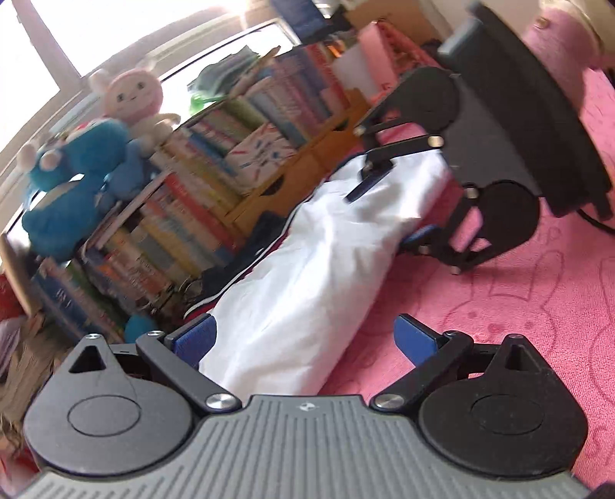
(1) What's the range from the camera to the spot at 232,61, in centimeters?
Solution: 59.3 cm
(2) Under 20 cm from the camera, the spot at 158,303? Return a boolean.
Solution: False
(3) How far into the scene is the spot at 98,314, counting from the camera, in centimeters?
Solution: 39.4 cm
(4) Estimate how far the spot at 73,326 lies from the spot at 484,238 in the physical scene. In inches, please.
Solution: 22.4 in
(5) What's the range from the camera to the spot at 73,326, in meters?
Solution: 0.359 m
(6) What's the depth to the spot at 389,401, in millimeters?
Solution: 61 mm
